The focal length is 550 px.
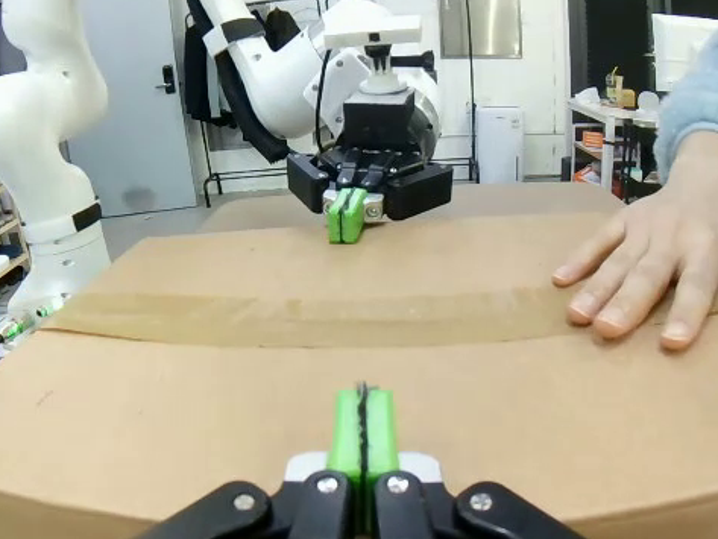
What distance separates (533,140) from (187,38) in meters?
2.75

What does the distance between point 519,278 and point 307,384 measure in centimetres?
13.5

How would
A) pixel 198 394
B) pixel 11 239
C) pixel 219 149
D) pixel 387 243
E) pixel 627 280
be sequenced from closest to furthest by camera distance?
pixel 198 394, pixel 627 280, pixel 387 243, pixel 11 239, pixel 219 149

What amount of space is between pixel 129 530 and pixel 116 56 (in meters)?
4.19

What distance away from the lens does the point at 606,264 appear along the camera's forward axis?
9.25 inches

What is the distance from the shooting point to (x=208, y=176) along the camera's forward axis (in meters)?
4.28

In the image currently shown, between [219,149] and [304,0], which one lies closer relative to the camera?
[304,0]

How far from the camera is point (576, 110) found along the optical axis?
312.9 centimetres

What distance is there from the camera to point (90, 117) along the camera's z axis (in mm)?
676

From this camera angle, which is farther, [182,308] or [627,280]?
[182,308]

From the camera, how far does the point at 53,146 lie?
59.2cm

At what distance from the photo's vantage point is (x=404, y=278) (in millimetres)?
277

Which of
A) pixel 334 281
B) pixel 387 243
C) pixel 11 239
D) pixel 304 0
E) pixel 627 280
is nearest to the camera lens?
pixel 627 280

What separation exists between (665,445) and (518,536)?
76 millimetres

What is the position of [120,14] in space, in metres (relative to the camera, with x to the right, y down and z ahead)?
(-1.750, -1.901, 3.435)

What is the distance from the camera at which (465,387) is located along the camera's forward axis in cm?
17.3

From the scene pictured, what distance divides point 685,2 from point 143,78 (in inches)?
170.59

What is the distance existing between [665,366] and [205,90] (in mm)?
4026

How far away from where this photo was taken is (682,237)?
0.730 feet

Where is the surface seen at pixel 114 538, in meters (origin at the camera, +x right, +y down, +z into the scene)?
(-0.069, 0.077, 0.130)

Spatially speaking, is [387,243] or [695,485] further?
[387,243]

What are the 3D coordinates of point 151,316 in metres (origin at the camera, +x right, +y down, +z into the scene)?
(-0.096, 0.022, 0.237)

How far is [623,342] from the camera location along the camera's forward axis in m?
0.20
